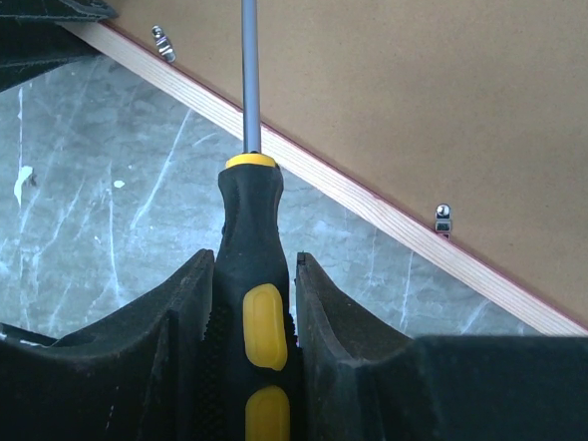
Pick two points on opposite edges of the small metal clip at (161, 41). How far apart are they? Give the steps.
Actual span ≈ 2.6 cm
Edge pixels: (154, 26), (172, 62)
Span in pixels = √((172 − 154)² + (62 − 26)²) = 40 px
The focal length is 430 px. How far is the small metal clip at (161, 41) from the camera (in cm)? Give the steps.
Depth = focal length × actual span / span in pixels = 430 × 2.6 / 40 = 27.9 cm
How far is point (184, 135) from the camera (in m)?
0.285
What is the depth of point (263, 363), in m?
0.101
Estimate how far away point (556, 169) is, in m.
0.227
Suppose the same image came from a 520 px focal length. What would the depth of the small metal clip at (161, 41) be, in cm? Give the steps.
Depth = focal length × actual span / span in pixels = 520 × 2.6 / 40 = 33.8 cm
